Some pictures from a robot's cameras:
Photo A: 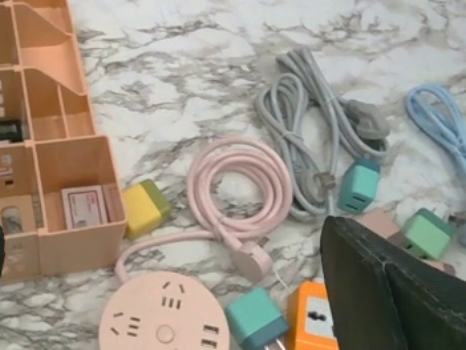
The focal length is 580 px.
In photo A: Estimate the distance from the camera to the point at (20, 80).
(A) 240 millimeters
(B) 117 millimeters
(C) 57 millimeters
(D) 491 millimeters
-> (D)
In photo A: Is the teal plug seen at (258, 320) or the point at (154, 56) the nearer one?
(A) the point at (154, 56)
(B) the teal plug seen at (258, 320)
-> (B)
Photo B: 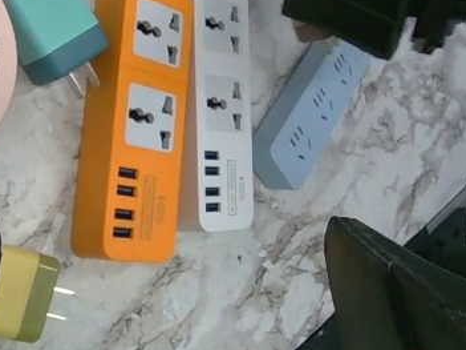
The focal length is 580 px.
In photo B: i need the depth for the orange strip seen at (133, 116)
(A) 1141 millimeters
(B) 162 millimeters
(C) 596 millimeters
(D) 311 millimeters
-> (D)
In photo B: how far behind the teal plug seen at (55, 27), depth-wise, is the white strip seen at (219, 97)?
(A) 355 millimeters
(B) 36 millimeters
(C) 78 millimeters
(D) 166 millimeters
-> (C)
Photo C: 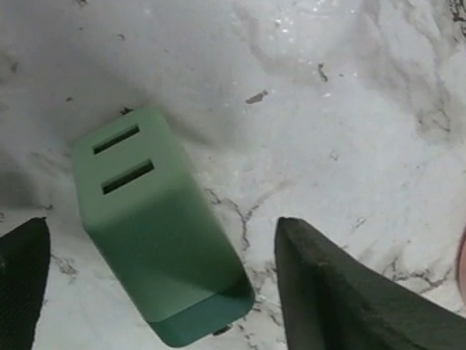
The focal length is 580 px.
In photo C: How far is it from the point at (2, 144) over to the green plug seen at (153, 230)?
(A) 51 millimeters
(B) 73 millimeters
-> (A)
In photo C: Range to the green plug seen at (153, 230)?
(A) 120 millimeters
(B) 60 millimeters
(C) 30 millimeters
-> (A)
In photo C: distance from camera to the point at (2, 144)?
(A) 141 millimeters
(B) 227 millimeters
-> (A)
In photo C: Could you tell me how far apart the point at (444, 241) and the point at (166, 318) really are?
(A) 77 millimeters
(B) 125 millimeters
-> (B)
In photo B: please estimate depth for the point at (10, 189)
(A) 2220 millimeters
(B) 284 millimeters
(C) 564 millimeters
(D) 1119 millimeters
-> (B)
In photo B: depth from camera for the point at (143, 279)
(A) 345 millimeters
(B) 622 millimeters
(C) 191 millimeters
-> (A)
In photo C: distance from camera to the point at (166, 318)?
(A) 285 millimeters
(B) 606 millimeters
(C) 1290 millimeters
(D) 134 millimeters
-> (D)
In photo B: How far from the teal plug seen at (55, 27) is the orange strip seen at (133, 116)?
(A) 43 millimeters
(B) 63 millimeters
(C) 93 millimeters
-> (B)
